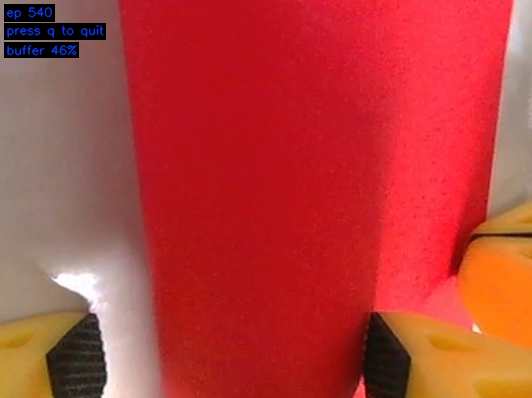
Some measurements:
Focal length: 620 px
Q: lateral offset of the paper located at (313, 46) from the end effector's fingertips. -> 0.5 inches right
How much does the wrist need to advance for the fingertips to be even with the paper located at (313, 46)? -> 0.7 inches
